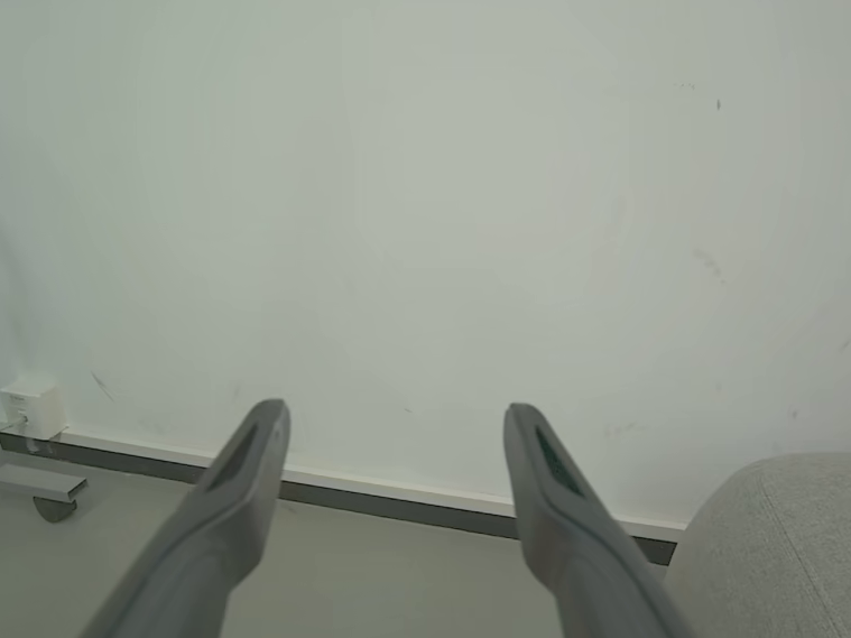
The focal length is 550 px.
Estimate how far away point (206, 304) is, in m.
0.806
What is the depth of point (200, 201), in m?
0.740
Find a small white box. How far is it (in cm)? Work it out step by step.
Position in the image: (33, 394)
Opposite edges: (25, 376), (42, 439)
Size in the image = sqrt((42 - 25)^2 + (439 - 376)^2) = 65 px
Real size ≈ 11.4 cm
Distance from the camera = focal length * real size / size in the image = 550 * 11.4 / 65 = 96.5 cm
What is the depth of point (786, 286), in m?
0.590
